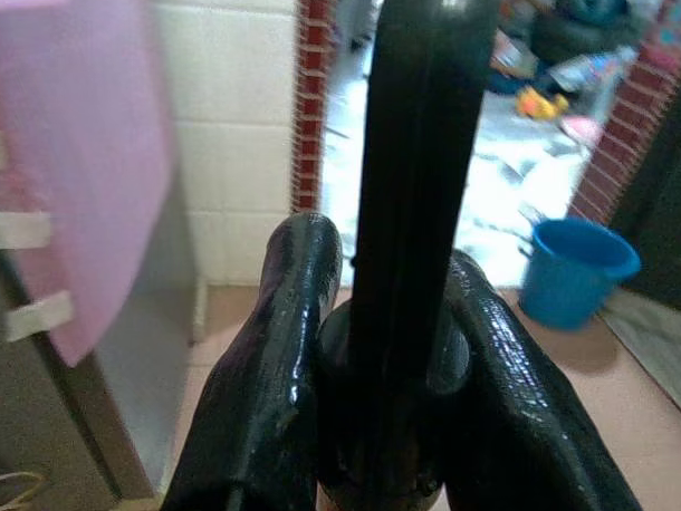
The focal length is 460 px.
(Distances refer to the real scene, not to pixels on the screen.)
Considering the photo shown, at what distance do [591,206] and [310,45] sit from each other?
0.953 metres

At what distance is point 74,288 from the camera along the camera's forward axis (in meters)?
0.441

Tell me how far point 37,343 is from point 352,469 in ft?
1.683

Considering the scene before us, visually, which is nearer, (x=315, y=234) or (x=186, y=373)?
(x=315, y=234)

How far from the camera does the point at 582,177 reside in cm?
138.0

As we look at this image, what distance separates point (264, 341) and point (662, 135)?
1.394 m

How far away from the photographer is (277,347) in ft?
0.201

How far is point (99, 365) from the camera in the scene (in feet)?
1.705

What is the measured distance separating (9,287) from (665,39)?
1400 millimetres

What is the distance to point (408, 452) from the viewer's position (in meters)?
0.063

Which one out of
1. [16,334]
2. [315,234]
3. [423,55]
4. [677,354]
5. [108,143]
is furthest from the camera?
[677,354]

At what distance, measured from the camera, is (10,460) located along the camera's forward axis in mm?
579

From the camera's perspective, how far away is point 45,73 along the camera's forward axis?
39.4 centimetres

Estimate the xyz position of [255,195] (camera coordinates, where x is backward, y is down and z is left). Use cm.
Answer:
(-107.6, -14.0, 20.0)

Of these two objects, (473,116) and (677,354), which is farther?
(677,354)

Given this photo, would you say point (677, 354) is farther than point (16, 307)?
Yes

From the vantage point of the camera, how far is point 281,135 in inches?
39.15

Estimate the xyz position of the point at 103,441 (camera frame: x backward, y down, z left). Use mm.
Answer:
(-596, 244, 311)

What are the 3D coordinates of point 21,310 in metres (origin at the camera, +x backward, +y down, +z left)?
(-0.413, 0.050, 0.290)

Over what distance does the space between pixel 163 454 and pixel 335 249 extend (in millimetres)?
824

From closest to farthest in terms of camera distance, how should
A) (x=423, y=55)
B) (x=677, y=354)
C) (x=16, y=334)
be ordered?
(x=423, y=55), (x=16, y=334), (x=677, y=354)

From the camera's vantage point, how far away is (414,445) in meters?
0.063

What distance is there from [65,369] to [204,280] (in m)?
0.668
